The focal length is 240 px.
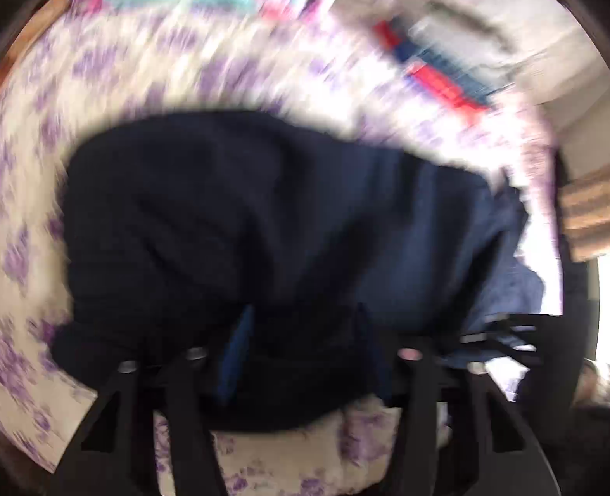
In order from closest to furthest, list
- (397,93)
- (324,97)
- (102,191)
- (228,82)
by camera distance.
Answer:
(102,191), (228,82), (324,97), (397,93)

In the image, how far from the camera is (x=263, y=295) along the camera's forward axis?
11.9 cm

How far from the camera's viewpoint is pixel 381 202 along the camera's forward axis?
0.15 metres

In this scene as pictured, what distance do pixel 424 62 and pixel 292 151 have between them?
0.31m

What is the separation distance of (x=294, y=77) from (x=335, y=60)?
79 mm

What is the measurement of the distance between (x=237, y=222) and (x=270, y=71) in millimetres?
154

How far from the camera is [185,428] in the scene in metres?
0.04

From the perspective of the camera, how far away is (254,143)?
0.428 ft

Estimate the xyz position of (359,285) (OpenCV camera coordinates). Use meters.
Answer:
(0.031, 0.021, 0.134)

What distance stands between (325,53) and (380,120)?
4.18 inches

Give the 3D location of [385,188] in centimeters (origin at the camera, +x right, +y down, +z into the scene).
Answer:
(5.5, -4.1, 15.3)

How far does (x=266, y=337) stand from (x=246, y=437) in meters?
0.07

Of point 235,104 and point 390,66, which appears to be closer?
point 235,104

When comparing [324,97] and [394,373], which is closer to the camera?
[394,373]

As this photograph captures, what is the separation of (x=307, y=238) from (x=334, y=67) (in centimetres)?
21.1

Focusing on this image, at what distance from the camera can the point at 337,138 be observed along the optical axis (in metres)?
0.14

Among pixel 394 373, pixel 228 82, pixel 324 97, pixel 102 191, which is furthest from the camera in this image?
pixel 324 97

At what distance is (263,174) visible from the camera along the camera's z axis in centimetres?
13.0

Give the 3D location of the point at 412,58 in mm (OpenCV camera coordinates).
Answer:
(159, -281, 242)

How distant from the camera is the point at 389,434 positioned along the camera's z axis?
0.494 ft

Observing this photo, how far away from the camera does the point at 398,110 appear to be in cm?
23.3

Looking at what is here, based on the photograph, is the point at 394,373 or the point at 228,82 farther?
the point at 228,82

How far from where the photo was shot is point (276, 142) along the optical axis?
13.3 cm
